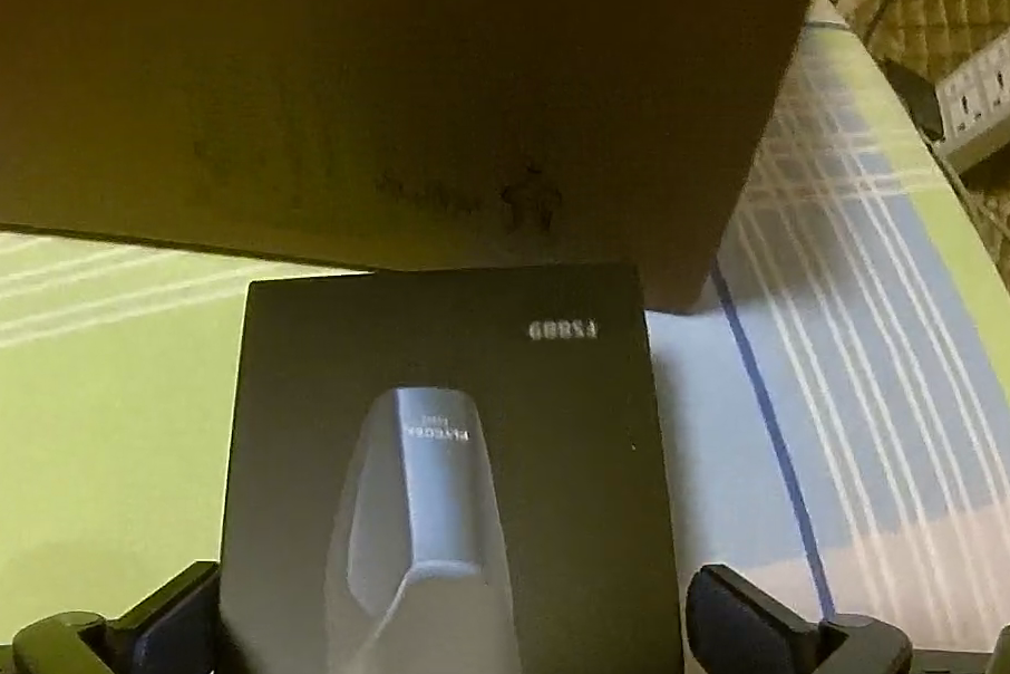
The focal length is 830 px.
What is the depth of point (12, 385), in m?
0.21
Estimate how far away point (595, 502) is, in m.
0.12
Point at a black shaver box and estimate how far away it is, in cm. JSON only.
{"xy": [452, 573], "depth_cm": 11.6}
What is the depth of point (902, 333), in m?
0.21
